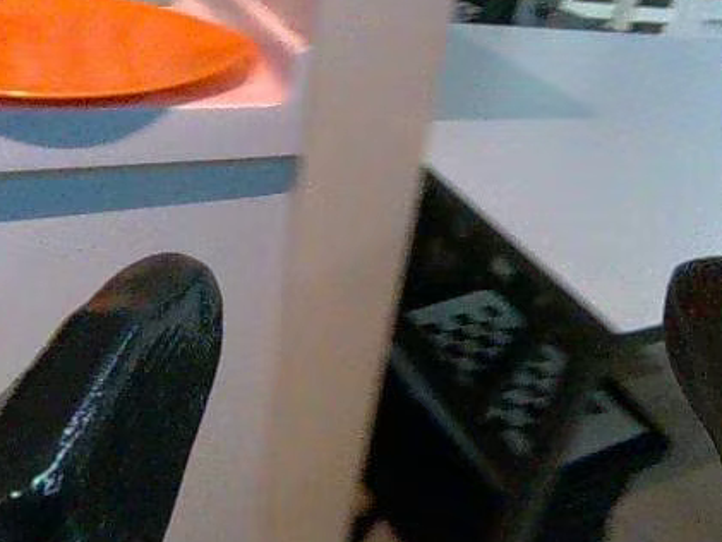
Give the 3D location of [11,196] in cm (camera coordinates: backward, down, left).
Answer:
(-39.3, -4.2, 19.7)

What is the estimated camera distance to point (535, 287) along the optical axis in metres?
0.470

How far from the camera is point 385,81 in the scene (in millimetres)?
438

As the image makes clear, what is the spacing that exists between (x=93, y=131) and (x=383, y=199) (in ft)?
0.656

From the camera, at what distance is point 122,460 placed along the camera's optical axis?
0.226 feet

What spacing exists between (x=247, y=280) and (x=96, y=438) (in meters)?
0.434

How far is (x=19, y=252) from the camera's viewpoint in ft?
1.361

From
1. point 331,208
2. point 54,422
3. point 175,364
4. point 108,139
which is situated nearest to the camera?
point 54,422

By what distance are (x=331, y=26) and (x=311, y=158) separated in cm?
8.6

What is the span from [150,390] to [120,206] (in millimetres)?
373

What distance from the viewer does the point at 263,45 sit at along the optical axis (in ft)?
1.501

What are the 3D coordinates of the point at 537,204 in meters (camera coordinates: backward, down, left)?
(-0.537, -0.052, -0.139)

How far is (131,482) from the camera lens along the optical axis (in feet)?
0.235

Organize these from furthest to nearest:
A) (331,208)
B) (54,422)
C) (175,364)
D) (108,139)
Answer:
1. (331,208)
2. (108,139)
3. (175,364)
4. (54,422)

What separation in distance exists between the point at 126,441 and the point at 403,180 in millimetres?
432

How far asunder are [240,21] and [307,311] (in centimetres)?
22.4

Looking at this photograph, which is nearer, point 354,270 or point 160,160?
point 160,160

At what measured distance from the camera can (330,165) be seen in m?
0.458

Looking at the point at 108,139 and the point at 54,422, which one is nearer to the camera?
the point at 54,422

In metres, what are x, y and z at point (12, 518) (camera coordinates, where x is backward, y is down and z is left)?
(-0.057, 0.019, 0.027)

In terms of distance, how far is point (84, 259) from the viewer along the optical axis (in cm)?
43.4

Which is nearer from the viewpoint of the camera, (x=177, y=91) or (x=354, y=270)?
(x=177, y=91)

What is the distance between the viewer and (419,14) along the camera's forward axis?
0.419m
